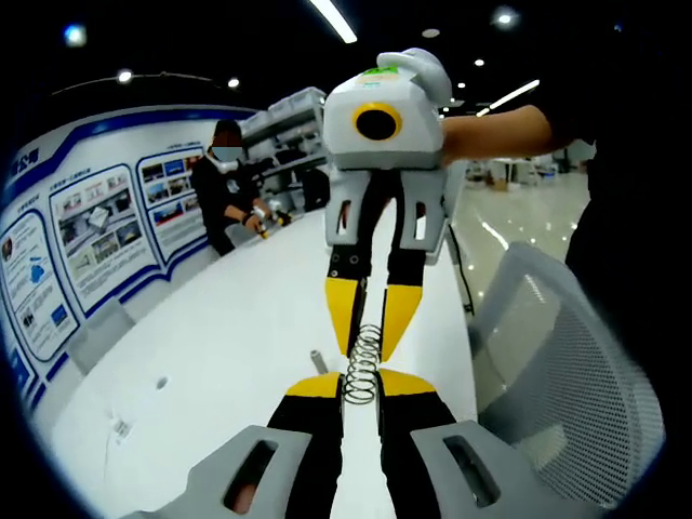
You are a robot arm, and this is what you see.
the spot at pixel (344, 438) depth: 0.7 feet
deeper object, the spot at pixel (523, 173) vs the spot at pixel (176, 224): the spot at pixel (523, 173)
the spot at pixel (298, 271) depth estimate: 2.4 feet
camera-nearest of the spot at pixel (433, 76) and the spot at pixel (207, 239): the spot at pixel (433, 76)
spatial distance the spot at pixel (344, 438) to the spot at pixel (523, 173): 19.7 feet
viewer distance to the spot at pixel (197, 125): 6.2 feet
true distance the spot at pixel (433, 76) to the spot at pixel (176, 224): 8.3 feet
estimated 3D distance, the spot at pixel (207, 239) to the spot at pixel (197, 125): 4.7 feet
